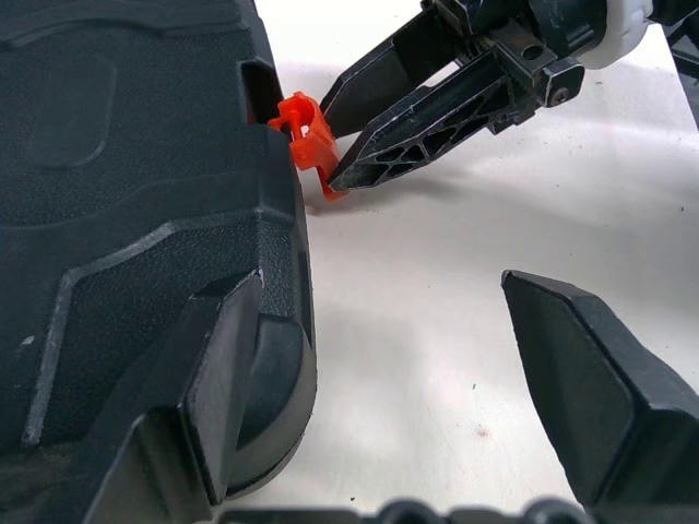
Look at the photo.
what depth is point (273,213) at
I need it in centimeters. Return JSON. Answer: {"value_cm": 12.3}
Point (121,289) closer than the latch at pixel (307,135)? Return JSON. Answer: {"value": true}
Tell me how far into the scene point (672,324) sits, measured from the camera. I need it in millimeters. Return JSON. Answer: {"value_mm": 167}
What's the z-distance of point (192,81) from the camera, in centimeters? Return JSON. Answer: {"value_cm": 15.4}
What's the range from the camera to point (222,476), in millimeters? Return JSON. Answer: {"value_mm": 71}
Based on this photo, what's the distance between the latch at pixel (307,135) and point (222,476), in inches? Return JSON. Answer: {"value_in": 4.9}
